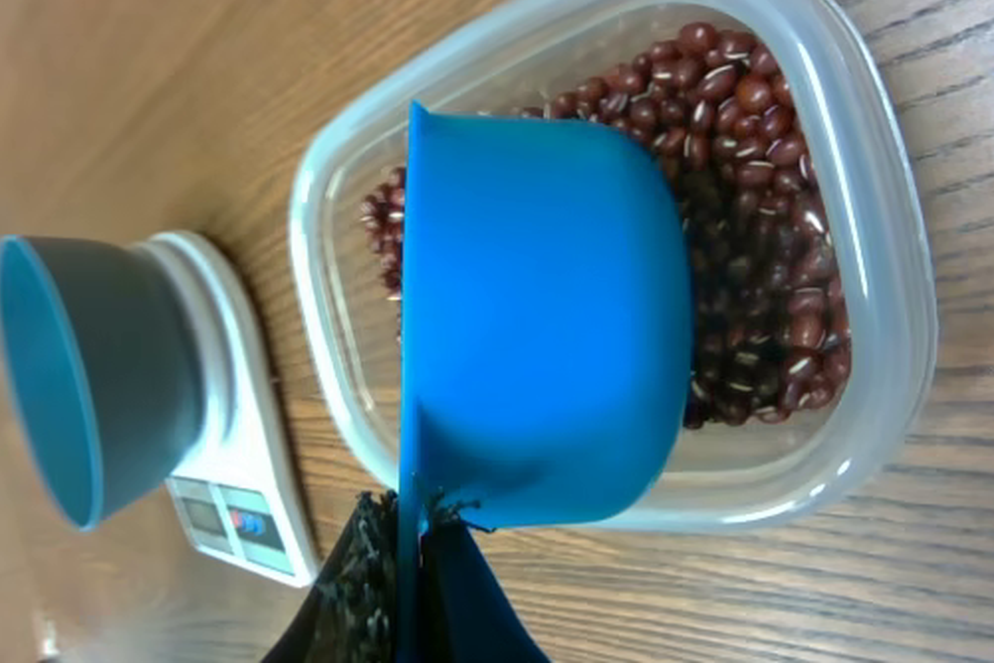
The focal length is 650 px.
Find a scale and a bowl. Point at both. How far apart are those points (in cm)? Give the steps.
Scale: at (233, 483), depth ≈ 39.3 cm
Bowl: at (756, 473), depth ≈ 12.5 cm
Gap in the image plane ≈ 19.7 cm
Depth gap = 39.3 − 12.5 = 26.8 cm
Straight-line distance = √(gap in the image plane² + depth gap²) = √(19.7² + 26.8²) = 33.3 cm
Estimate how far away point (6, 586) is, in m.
1.006
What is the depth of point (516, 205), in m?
0.105
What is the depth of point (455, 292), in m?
0.099
